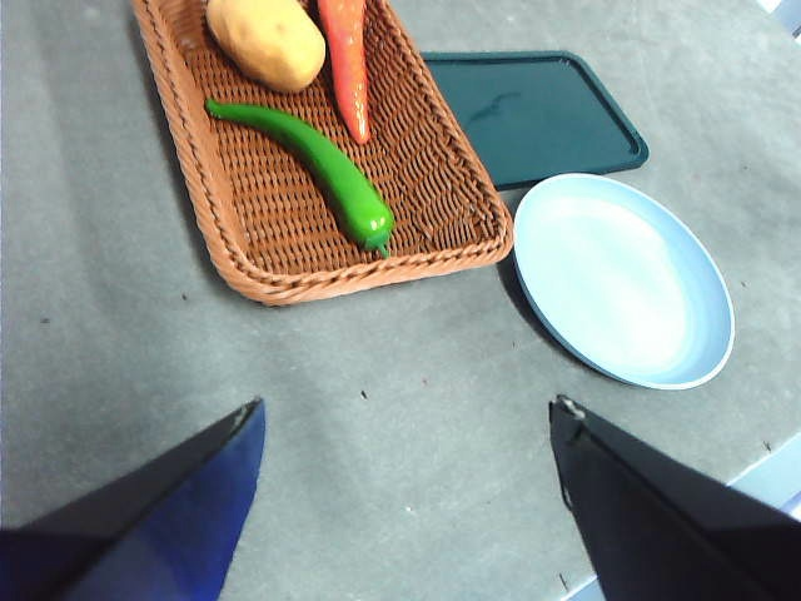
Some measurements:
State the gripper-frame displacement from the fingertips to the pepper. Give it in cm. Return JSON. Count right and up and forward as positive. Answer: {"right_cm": -6.7, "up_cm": 2.4, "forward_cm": 29.0}
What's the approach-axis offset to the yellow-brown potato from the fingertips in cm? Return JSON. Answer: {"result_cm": 32.5}
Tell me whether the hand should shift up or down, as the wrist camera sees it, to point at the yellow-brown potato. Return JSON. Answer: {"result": "up"}
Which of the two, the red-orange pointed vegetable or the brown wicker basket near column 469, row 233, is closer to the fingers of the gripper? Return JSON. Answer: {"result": "brown wicker basket"}
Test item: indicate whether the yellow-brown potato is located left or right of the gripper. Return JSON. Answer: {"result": "left"}
